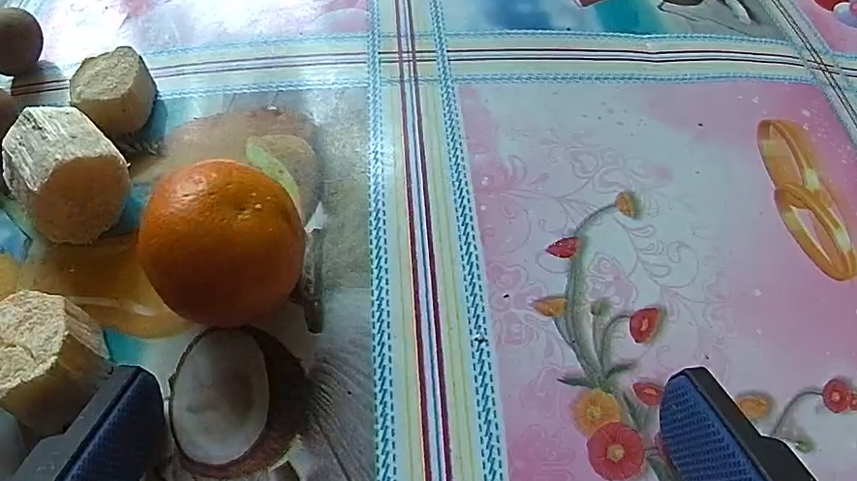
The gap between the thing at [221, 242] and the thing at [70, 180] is 2.1 centimeters.
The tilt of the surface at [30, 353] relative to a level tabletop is 12 degrees.
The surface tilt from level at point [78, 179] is 68 degrees.
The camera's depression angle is 58 degrees.
